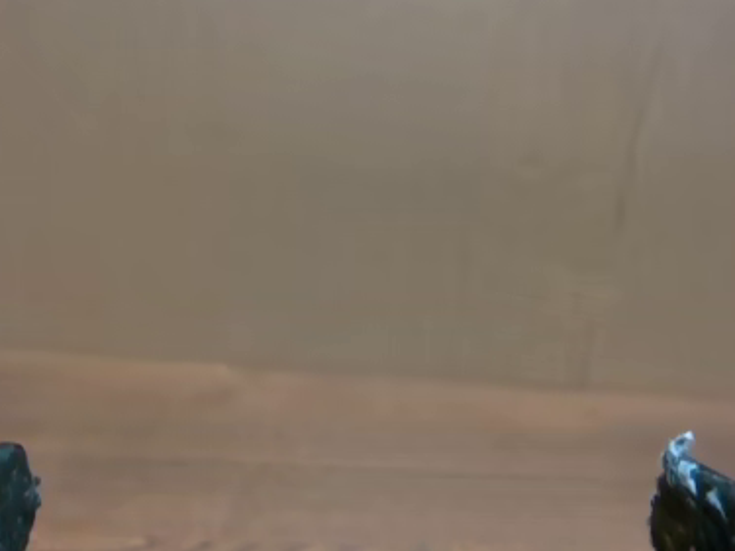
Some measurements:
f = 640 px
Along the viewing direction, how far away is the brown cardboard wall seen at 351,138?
59.8 cm
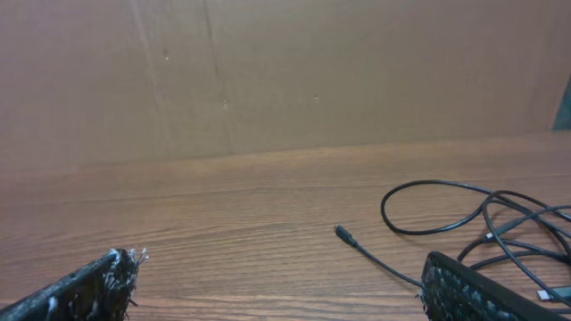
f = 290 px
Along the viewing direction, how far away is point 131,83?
60.9 cm
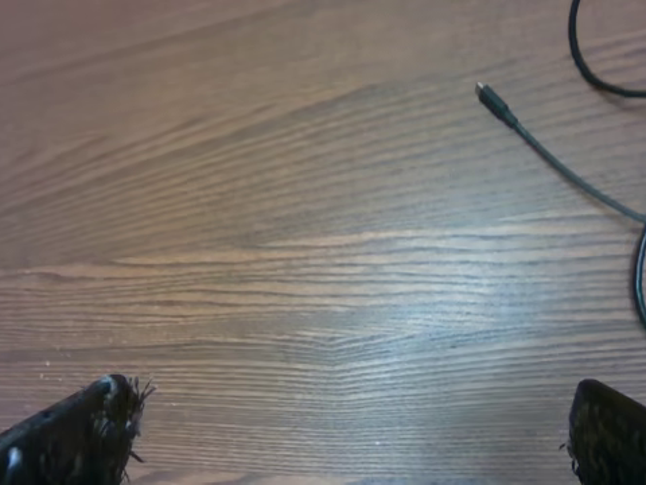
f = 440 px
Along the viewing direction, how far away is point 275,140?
35.9 cm
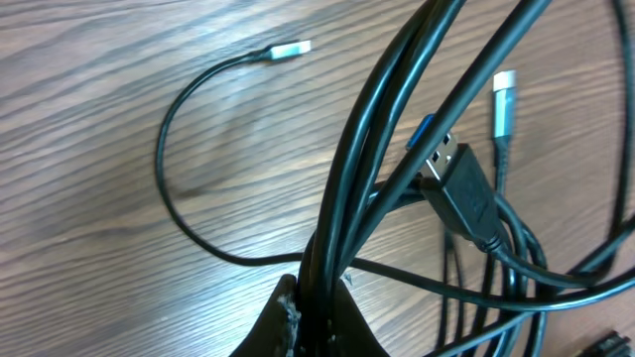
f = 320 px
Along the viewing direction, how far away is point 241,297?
25.6 cm
